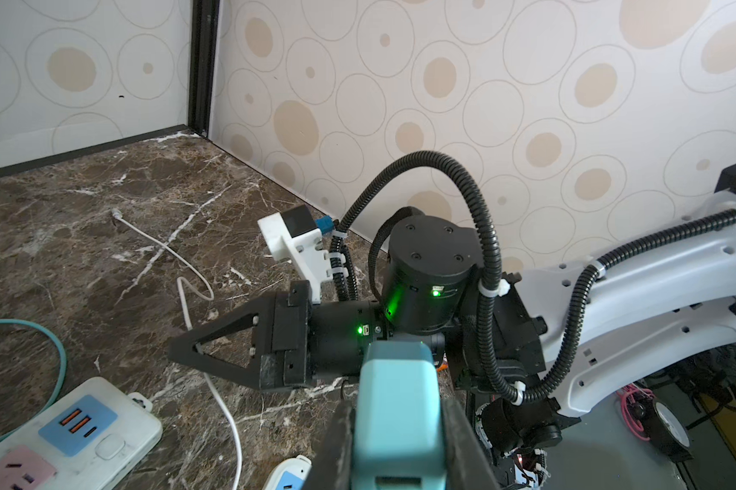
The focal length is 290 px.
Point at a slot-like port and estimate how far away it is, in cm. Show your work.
Pixel: (399, 481)
Edge pixels: (375, 482), (421, 482)
Size in pixels = 421 - 375 = 46 px
True size ≈ 1.2 cm
Depth = focal length × true size / size in pixels = 290 × 1.2 / 46 = 7.6 cm
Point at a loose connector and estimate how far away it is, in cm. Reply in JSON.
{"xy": [115, 213], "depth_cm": 40.1}
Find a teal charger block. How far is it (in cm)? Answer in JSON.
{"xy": [396, 377], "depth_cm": 9.1}
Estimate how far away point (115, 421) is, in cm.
24.9
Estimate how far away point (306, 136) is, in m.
0.621
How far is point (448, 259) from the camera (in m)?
0.174
